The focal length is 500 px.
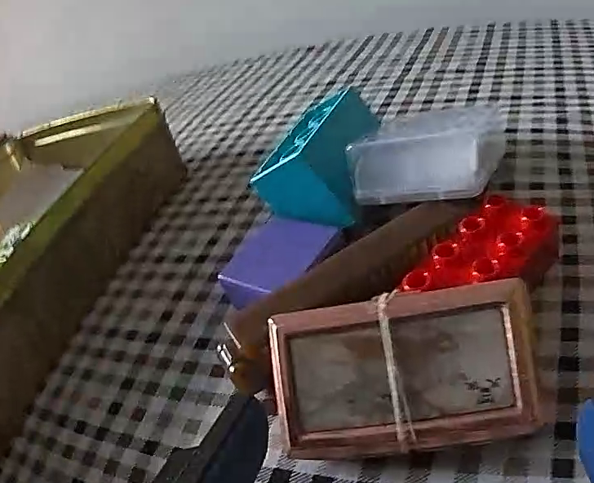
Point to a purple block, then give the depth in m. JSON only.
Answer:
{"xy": [275, 256], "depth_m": 0.191}

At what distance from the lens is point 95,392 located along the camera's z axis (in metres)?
0.20

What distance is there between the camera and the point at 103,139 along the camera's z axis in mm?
343

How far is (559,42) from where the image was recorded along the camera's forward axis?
1.068 ft

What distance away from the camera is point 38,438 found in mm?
186

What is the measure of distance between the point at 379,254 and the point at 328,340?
0.141 feet

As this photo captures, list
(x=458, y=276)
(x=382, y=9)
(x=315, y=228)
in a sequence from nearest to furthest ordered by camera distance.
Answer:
(x=458, y=276) < (x=315, y=228) < (x=382, y=9)

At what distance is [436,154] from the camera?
176 millimetres

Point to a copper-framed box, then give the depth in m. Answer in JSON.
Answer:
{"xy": [405, 374], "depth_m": 0.124}

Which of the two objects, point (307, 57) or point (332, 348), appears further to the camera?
point (307, 57)

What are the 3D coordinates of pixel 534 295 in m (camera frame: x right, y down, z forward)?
(0.082, 0.019, 0.160)

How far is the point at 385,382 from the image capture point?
0.12m

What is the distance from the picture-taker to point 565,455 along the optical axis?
0.372ft

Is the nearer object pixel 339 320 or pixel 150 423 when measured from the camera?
pixel 339 320

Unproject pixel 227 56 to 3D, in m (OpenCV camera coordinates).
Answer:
(-0.082, -0.195, 0.510)

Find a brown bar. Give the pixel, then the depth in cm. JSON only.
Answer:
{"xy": [350, 268], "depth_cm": 16.6}

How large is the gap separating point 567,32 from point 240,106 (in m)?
0.27

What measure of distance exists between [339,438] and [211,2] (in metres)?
0.47

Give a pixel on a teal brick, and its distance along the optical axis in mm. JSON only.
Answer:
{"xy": [312, 161], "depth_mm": 190}

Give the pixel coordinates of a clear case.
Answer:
[423, 161]

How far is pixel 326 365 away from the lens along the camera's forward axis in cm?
13.3

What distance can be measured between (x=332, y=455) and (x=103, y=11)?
22.27 inches

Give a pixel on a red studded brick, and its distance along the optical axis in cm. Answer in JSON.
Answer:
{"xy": [487, 243], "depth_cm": 15.9}
